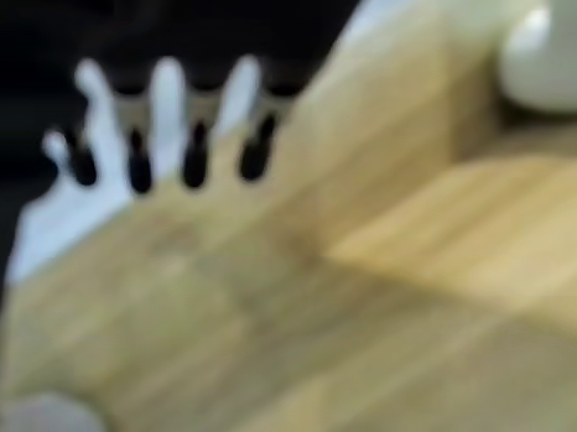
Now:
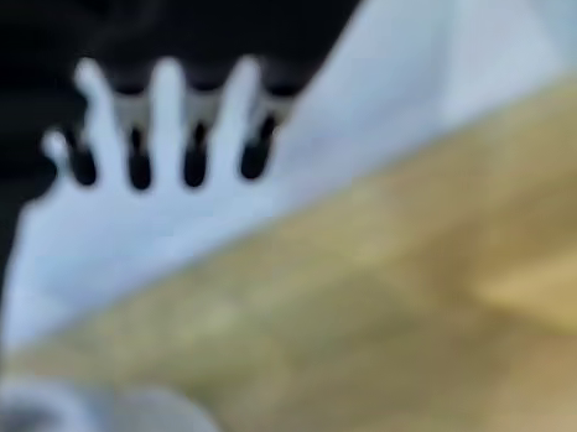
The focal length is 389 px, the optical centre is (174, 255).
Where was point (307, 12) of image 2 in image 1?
on the gripper
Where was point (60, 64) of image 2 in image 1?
on the gripper
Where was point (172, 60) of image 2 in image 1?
on the gripper
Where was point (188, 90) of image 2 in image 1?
on the gripper
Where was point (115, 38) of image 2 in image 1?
on the gripper
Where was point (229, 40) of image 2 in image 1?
on the gripper
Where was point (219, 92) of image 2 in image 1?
on the gripper
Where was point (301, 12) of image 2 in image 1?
on the gripper
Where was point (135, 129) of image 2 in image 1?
on the gripper
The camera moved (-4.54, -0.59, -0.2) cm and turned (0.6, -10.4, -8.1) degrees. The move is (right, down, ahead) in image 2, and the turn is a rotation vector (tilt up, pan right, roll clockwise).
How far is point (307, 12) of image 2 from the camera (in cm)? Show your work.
Match in image 1: it moves with the camera, so can't triangulate
Depth by eye ≈ 7.7 cm
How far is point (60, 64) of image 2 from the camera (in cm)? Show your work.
Match in image 1: it moves with the camera, so can't triangulate
Depth by eye ≈ 6.0 cm
